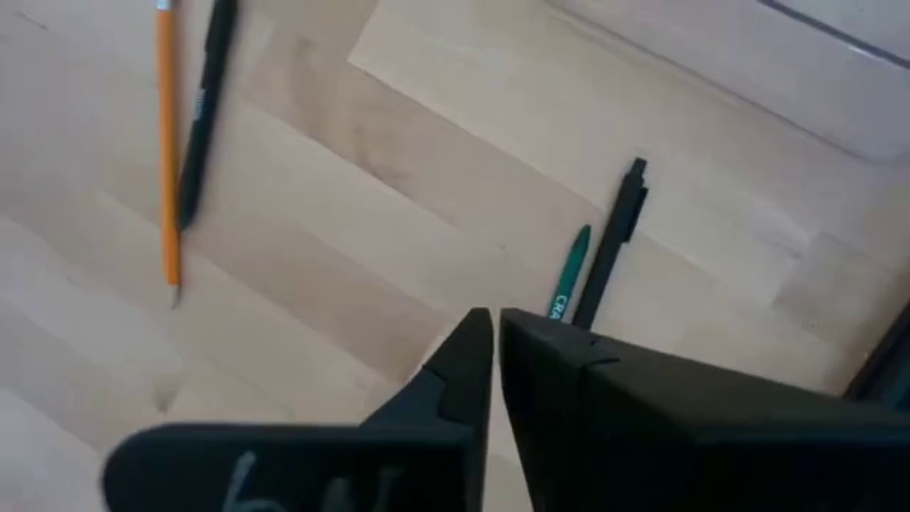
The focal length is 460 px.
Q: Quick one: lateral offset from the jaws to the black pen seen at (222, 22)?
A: Approximately 141 millimeters left.
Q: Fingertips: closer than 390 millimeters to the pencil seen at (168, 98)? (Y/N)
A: Y.
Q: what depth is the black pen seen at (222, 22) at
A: About 257 millimeters.
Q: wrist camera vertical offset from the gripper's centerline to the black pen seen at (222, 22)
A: Estimate: 87 millimeters up.
